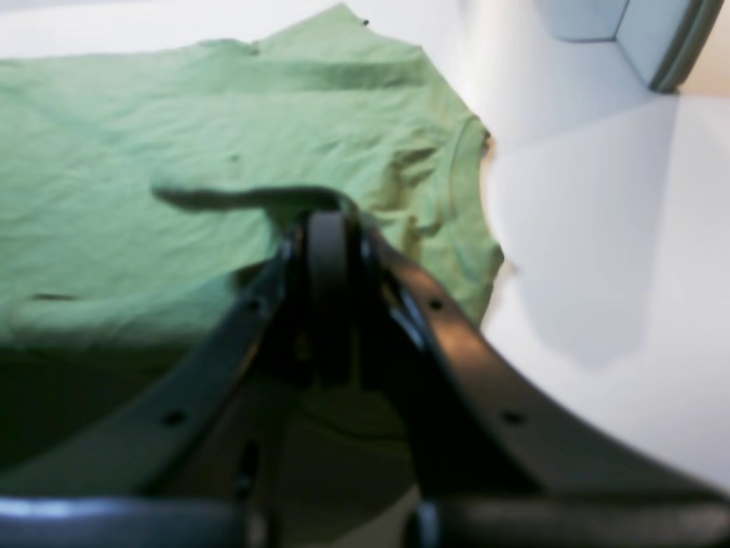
the spot at pixel 634,85 range from camera (centimeters) ... 40.7
proximity winner the spot at pixel 407,219 vs the spot at pixel 346,53 ... spot at pixel 407,219
the spot at pixel 379,158 compared to the spot at pixel 57,102, nearer ... spot at pixel 379,158
distance from camera to the spot at pixel 702,62 (centimeters) ... 43.0
